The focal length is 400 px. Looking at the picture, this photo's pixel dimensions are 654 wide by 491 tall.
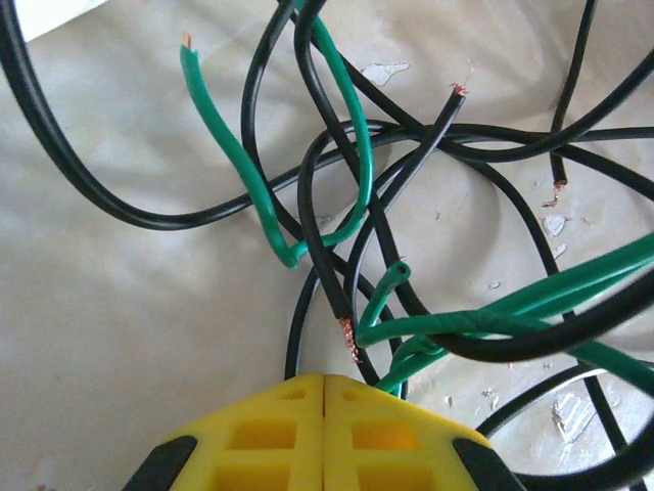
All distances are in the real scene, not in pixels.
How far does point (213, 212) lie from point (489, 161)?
0.262ft

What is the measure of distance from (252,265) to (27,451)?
0.192ft

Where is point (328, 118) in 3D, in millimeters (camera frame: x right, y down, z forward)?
(2, -32, 99)

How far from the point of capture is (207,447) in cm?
6.2

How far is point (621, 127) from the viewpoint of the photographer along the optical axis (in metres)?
0.142

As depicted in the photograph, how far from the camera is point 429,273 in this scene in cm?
11.1

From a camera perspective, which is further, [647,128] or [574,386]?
[647,128]

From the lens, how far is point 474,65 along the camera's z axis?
0.419 ft

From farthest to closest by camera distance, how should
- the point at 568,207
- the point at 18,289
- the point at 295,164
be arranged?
the point at 568,207 → the point at 295,164 → the point at 18,289

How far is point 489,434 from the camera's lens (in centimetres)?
10.7

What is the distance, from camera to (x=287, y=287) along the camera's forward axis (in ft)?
0.326

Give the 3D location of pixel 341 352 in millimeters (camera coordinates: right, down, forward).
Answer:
(5, 26, 100)

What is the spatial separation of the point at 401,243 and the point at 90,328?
0.078 metres

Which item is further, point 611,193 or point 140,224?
point 611,193

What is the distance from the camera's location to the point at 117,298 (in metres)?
0.088

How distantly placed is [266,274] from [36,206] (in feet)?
0.172

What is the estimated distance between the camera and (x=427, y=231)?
11.3 centimetres

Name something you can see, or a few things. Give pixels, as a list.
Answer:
- black cable [327,256]
- green cable [470,322]
